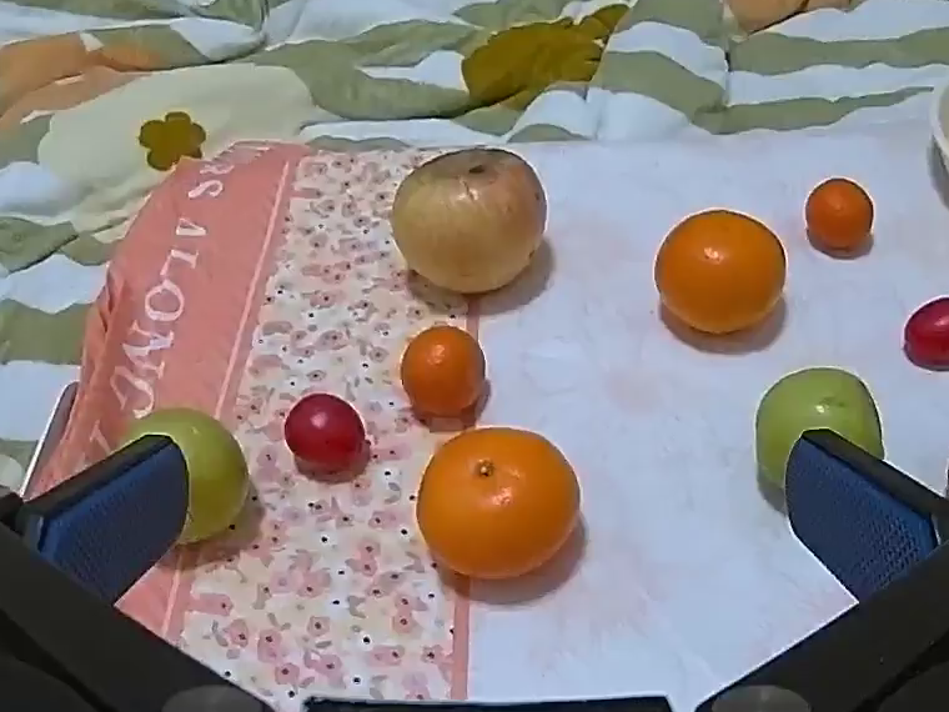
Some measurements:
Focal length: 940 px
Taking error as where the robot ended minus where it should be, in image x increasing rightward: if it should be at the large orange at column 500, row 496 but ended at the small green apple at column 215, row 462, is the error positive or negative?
negative
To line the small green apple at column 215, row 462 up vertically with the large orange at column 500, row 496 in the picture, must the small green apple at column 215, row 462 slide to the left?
no
